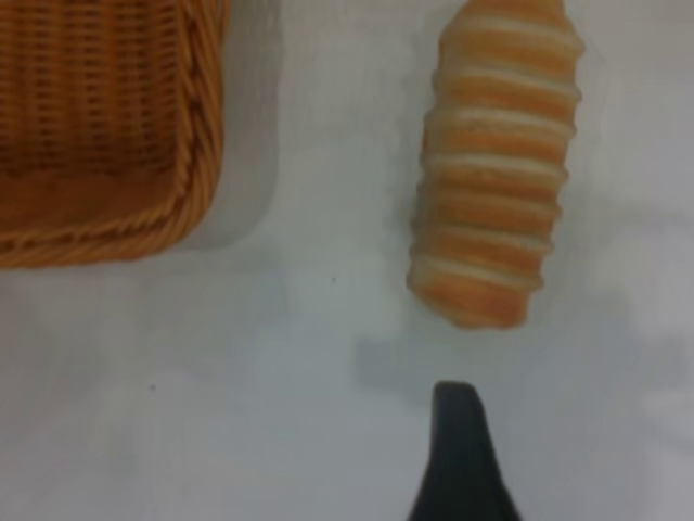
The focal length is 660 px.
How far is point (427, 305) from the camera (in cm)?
28.9
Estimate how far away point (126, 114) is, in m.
0.313
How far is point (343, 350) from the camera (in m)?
0.317
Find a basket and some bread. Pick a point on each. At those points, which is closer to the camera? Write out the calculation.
Basket: pixel (112, 132), depth ≈ 31.4 cm
Bread: pixel (500, 130), depth ≈ 27.1 cm
Depths: 27.1 < 31.4
Closer: bread
